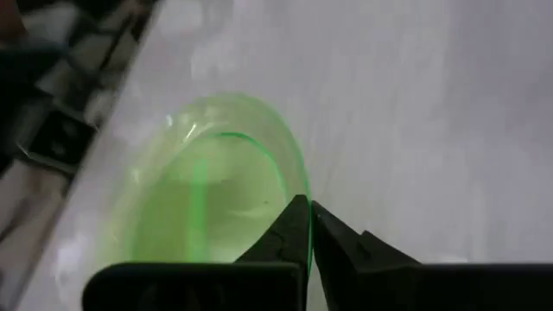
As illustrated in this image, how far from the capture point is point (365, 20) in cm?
19.6

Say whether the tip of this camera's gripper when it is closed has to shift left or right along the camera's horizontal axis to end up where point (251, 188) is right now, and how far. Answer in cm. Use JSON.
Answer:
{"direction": "left", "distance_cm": 2.5}

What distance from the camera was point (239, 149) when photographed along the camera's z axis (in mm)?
172

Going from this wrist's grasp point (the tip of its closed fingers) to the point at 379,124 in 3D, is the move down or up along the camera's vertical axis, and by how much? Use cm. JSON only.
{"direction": "up", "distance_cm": 3.7}

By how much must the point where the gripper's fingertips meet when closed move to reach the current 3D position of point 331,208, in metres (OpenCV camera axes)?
(0.019, 0.010, 0.043)

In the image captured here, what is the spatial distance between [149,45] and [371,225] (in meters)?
0.285

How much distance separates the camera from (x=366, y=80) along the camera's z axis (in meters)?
0.176

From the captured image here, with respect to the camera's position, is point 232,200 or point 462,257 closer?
point 462,257

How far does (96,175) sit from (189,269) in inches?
9.92

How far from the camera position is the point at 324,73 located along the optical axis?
0.191 metres

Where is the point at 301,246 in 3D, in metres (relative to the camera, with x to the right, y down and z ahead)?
(0.005, 0.021, 0.065)

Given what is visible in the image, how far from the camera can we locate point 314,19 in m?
0.216

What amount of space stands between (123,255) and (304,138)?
0.459 feet

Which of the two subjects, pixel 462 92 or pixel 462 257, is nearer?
pixel 462 257

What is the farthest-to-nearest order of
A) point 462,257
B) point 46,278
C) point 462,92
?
point 46,278, point 462,92, point 462,257

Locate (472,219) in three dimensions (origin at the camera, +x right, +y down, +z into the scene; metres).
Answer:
(0.089, 0.029, 0.126)

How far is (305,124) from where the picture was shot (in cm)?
18.0

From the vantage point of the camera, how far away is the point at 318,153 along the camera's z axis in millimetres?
169

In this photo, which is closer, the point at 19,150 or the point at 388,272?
the point at 388,272

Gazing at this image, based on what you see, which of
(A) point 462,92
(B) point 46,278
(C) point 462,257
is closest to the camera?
(C) point 462,257

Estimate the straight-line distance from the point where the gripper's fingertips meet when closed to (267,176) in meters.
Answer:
0.052

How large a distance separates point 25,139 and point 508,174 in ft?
0.968

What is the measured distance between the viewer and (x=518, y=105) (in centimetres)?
13.7

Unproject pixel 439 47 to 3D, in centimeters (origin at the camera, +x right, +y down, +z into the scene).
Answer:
(9.7, -6.6, 16.6)

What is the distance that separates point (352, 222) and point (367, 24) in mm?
138

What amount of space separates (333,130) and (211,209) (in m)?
0.086

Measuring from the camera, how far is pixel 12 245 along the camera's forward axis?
239 mm
